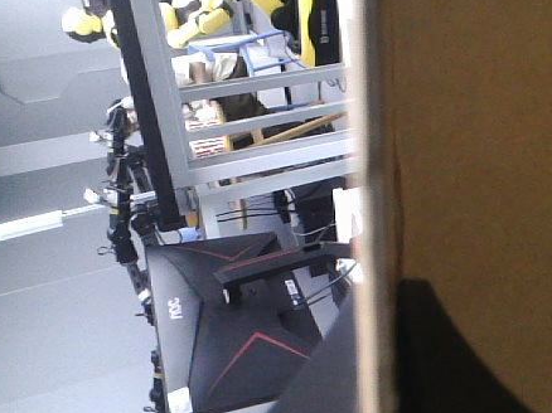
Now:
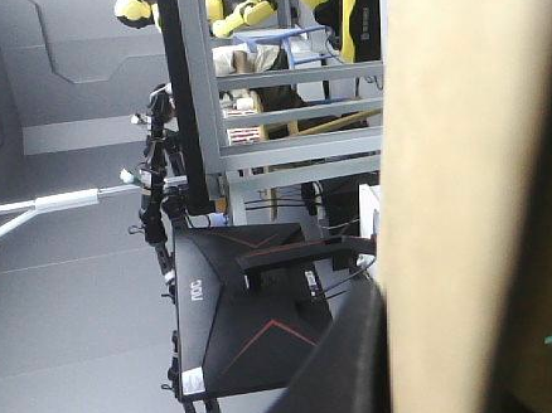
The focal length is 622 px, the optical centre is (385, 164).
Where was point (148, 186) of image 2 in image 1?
[114, 205]
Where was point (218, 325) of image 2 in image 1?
[200, 342]
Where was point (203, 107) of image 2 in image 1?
[167, 120]
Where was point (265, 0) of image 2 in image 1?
[220, 8]
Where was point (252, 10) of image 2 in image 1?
[208, 18]
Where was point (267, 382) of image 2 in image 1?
[255, 396]
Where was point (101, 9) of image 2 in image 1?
[48, 25]
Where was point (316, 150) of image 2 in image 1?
[285, 157]
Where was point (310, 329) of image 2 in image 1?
[295, 338]
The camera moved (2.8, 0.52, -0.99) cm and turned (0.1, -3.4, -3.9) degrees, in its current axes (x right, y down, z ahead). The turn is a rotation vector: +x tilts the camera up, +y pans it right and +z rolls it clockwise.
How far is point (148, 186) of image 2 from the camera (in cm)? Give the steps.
In image 1: (114, 205)
Lens distortion: small
Corrected for the turn = (114, 205) rotated by (-0.1, 3.4, 3.9) degrees = (155, 188)
Parallax in x = 155 - 148 = 7 px, too small to triangulate
Depth ≈ 189.6 cm
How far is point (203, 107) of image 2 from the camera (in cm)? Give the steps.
In image 1: (167, 120)
Lens distortion: small
Corrected for the turn = (167, 120) rotated by (-0.1, 3.4, 3.9) degrees = (211, 109)
Parallax in x = 211 - 203 = 8 px, too small to triangulate
Depth ≈ 175.3 cm
